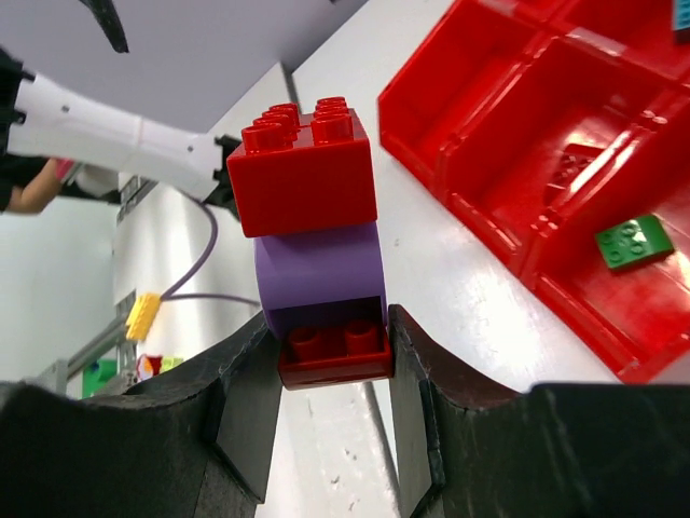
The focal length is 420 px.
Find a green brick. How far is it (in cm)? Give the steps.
Pixel: (638, 242)
Opposite edges: (625, 221), (642, 262)
Size in the image = √((642 − 625)² + (262 − 221)²) = 44 px
True size ≈ 3.4 cm
Depth = focal length × true size ÷ size in the image = 420 × 3.4 ÷ 44 = 32.5 cm
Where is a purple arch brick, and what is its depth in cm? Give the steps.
Pixel: (319, 277)
Opposite edges: (259, 288), (382, 273)
Size in the image = √((382 − 259)² + (288 − 273)²) = 124 px
True size ≈ 3.1 cm
Depth = focal length × true size ÷ size in the image = 420 × 3.1 ÷ 124 = 10.5 cm
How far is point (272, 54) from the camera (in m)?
0.734
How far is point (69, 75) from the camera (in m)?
0.681
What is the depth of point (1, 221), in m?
2.047
